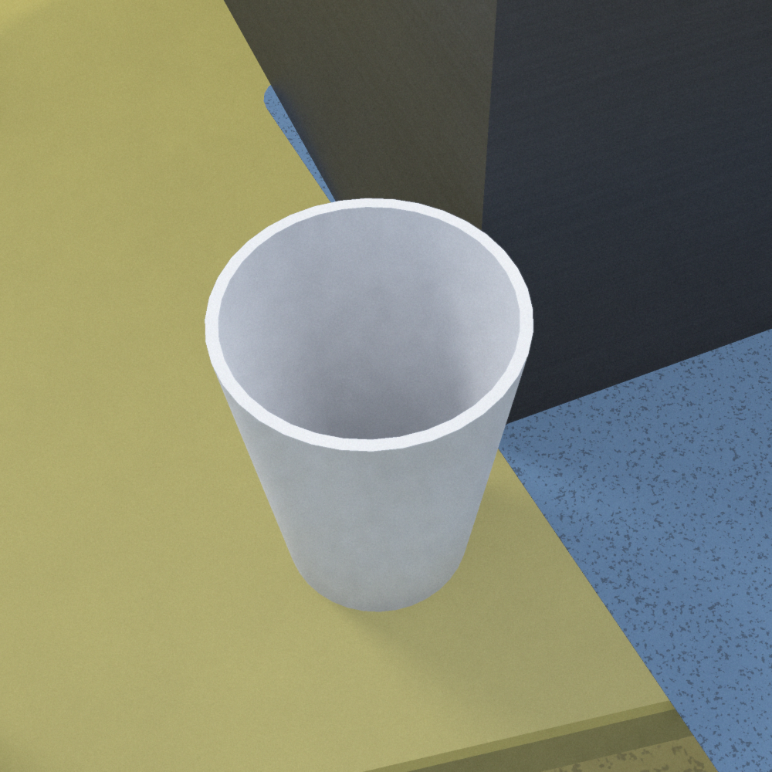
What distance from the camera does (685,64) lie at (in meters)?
0.295

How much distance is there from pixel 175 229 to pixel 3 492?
0.118 m

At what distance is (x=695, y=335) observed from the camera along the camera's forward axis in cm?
39.4

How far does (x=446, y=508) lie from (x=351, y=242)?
0.072 m

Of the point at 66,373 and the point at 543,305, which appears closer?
the point at 543,305

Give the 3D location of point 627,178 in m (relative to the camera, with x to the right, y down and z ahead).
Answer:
(0.062, -0.054, 0.319)

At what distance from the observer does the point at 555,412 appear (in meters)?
0.392

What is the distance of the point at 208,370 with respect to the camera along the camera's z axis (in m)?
0.404

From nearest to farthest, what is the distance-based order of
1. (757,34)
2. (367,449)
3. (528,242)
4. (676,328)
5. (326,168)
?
(367,449) → (757,34) → (528,242) → (676,328) → (326,168)

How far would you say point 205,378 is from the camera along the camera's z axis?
40.2 cm

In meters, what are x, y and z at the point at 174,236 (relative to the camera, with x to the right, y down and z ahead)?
(-0.075, -0.053, 0.441)

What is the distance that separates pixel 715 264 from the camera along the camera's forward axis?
367 mm

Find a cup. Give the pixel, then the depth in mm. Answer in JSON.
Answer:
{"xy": [371, 366], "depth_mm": 350}

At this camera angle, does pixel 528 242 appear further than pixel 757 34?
Yes

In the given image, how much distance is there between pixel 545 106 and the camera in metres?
0.287

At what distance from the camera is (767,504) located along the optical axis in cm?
37.0

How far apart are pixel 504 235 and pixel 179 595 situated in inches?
5.48

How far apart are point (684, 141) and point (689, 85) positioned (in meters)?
0.019
